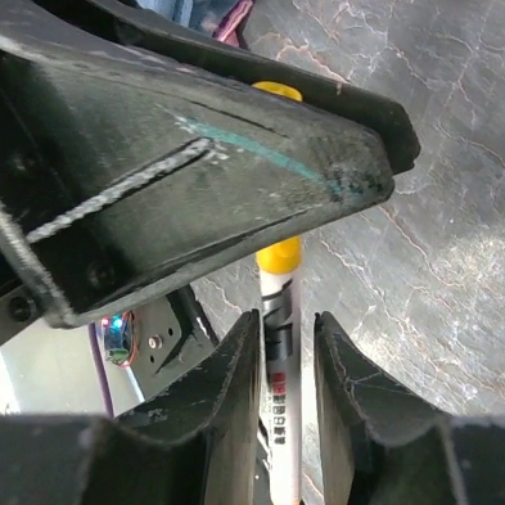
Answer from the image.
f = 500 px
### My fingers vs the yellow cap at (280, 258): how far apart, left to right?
Left 0.1 centimeters.

